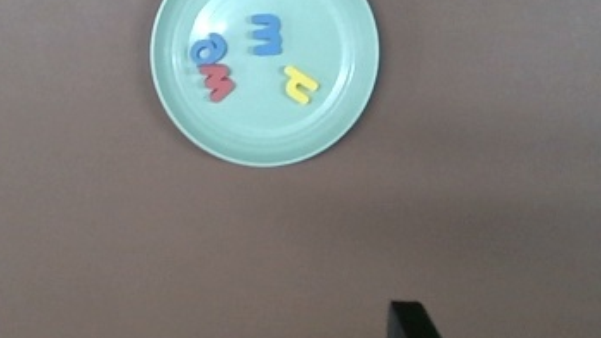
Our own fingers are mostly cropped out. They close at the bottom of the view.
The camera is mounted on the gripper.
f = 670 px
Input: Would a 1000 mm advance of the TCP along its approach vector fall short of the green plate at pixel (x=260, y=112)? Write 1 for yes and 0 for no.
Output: 0
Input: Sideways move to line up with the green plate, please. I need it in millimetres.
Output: Right by 33 mm
